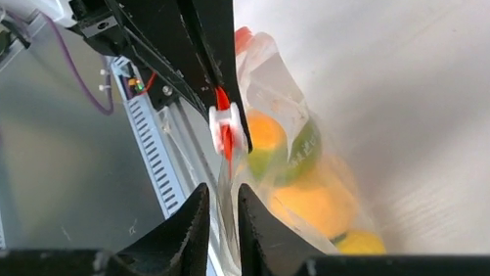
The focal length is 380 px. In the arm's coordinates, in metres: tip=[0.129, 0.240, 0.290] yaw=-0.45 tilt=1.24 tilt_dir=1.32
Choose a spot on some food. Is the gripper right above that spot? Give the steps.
Food: at (323, 204)
Spot straight below the gripper: (353, 235)
Error right in the picture: about -0.022 m
Error up in the picture: about 0.029 m
Picture right, in the arm's axes = (cos(yaw), sin(yaw)) = (cos(-0.45), sin(-0.45)) = (0.900, -0.435)
Picture up, in the arm's axes = (-sin(yaw), cos(yaw)) = (0.435, 0.900)
Move = error right * picture right + error up * picture up = -0.022 * (0.900, -0.435) + 0.029 * (0.435, 0.900) = (-0.007, 0.036) m
Goal = tip + move = (0.129, 0.240) + (-0.007, 0.036) = (0.122, 0.276) m
Length of the move = sqrt((-0.007)^2 + 0.036^2) = 0.037 m
Lined up (within 0.02 m)? 0.037 >= 0.02, so no
